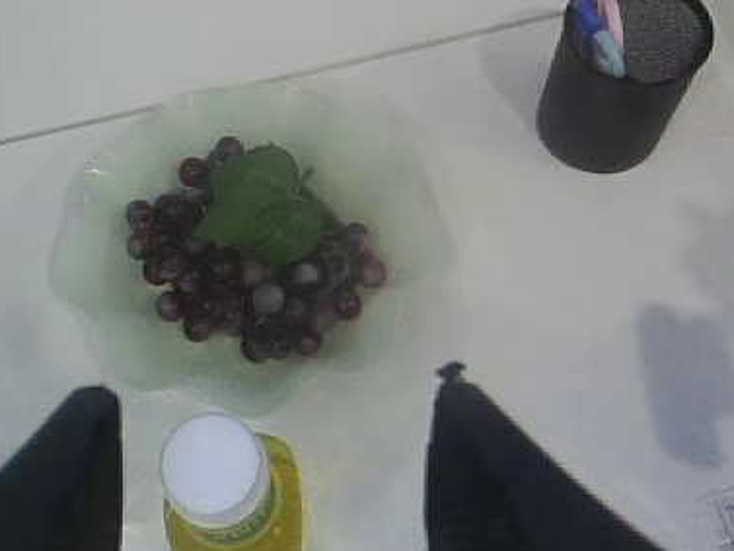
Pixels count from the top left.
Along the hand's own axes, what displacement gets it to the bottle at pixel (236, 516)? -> Left by 1.1 cm; down by 16.3 cm; forward by 18.9 cm
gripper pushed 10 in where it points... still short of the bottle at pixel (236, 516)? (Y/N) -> N
